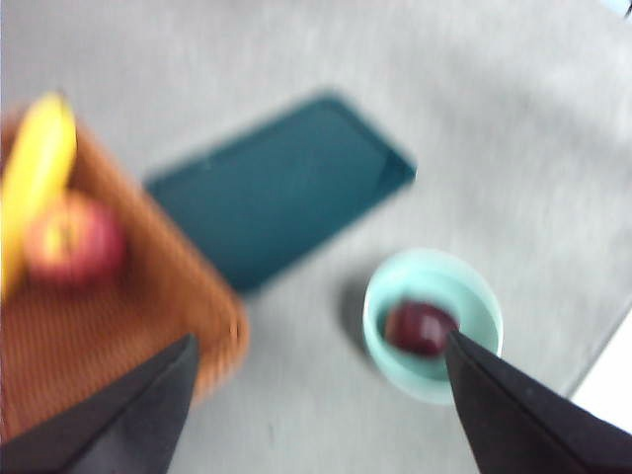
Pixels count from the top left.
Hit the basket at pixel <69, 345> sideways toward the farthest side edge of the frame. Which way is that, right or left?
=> Right
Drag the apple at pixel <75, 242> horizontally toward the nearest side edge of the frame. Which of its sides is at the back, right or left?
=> Right
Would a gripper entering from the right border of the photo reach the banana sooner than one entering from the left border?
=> No
